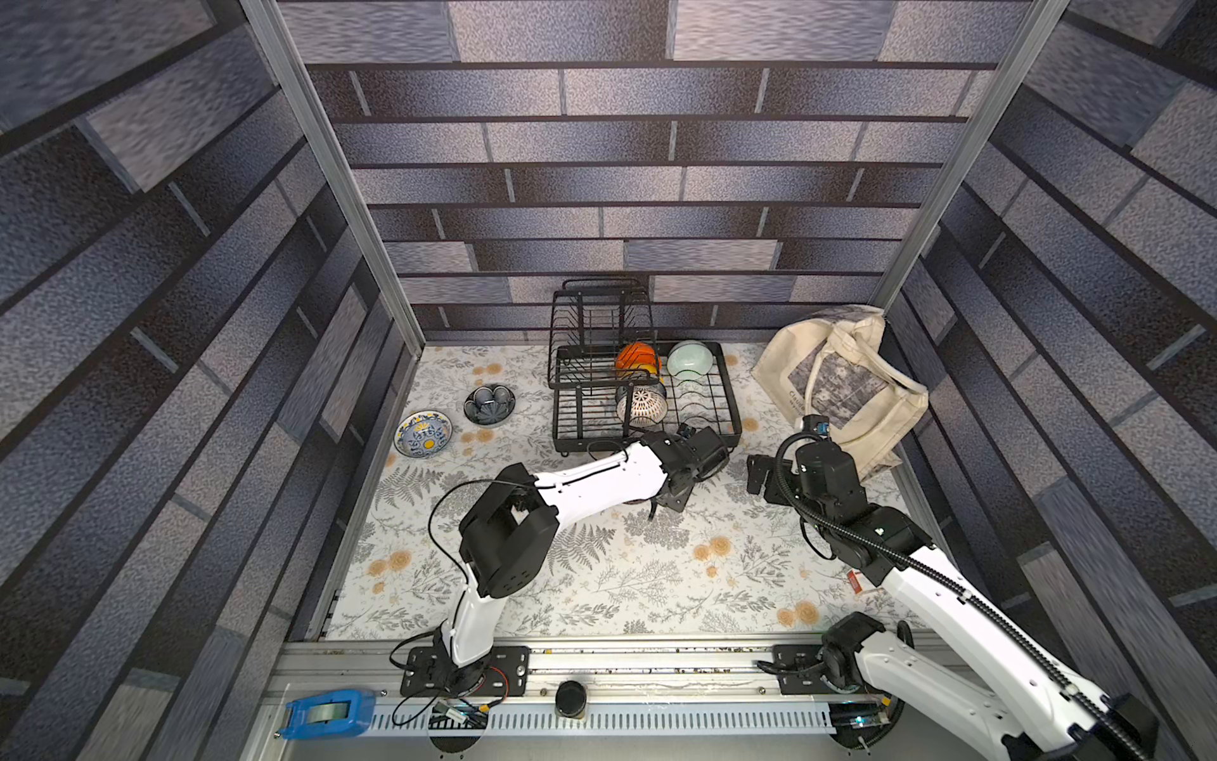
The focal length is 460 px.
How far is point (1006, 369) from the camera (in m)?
0.80
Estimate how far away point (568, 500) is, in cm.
51.4
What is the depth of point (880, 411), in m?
0.98
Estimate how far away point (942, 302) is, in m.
0.95
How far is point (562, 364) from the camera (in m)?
1.17
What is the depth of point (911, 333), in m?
1.06
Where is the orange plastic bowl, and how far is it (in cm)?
(629, 354), 114.2 cm
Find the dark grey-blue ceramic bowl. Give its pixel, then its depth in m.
(492, 404), 1.085 m
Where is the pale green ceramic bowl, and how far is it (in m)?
(691, 359), 1.154 m
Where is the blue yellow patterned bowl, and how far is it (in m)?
(427, 432), 1.046 m
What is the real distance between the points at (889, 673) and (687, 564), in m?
0.35
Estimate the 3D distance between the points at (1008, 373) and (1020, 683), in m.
0.56
